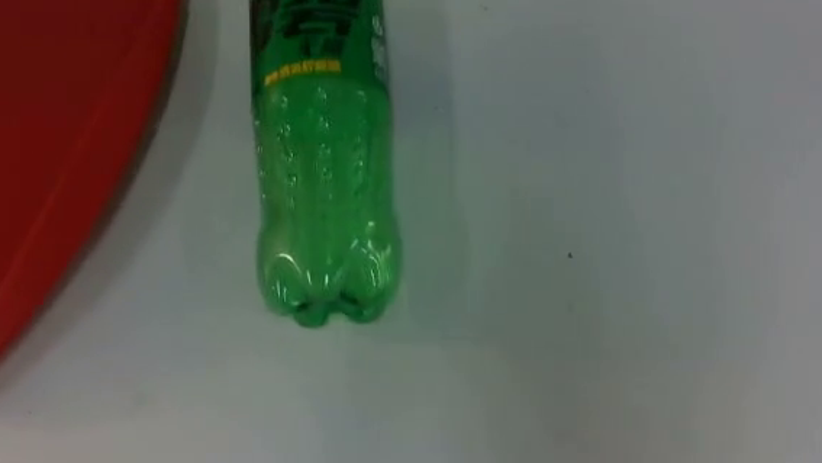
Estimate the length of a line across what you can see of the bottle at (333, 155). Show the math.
Physical size ~ 5.9 cm
Opposite edges: (259, 158), (390, 153)
Size in pixels = sqrt((390 - 259)**2 + (158 - 153)**2) = 131 px
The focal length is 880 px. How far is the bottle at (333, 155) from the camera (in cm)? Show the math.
Distance = focal length * physical size / size in pixels = 880 * 5.9 / 131 = 39.6 cm
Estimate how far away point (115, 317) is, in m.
0.426
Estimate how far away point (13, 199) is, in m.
0.438
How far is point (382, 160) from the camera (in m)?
0.398
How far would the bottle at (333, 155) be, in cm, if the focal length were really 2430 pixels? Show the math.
Distance = focal length * physical size / size in pixels = 2430 * 5.9 / 131 = 109.4 cm
